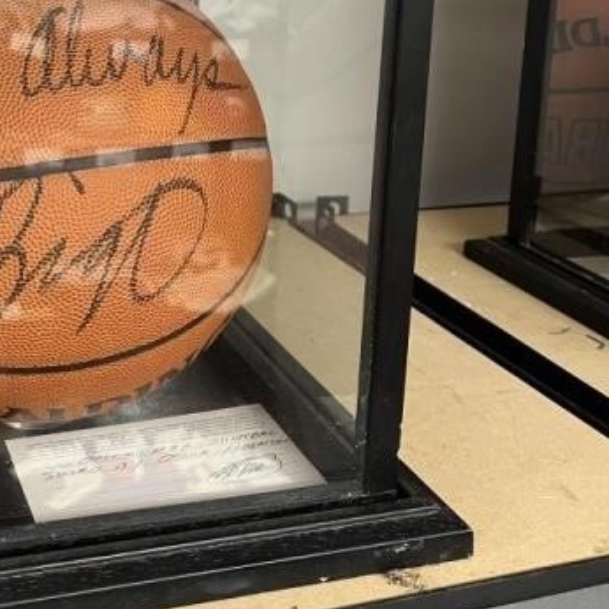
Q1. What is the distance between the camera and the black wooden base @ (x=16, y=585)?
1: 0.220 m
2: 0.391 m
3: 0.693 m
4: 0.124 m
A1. 3

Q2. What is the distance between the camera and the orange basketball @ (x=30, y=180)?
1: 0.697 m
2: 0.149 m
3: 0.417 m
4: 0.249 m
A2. 1

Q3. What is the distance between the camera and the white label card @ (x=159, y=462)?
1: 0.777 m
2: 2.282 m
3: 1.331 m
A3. 1

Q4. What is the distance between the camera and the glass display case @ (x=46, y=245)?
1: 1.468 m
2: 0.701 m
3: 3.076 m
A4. 2

